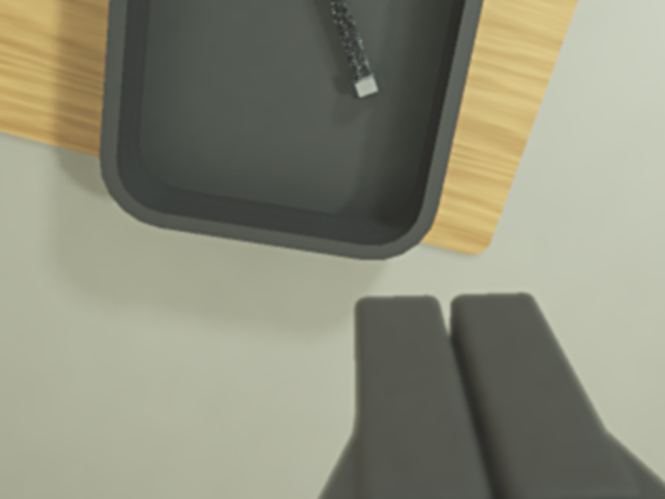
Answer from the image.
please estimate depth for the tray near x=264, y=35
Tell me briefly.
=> It's roughly 362 millimeters from the lens.
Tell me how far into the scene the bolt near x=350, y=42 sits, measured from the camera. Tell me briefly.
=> 351 millimeters or so.
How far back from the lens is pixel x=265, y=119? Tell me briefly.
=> The camera is 377 millimeters from pixel x=265, y=119.
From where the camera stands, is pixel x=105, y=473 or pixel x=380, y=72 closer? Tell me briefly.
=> Pixel x=380, y=72.
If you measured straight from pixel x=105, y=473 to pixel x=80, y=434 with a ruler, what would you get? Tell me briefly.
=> It comes to 30 millimeters.
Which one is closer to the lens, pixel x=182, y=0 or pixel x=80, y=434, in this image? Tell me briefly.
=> Pretty sure it's pixel x=182, y=0.
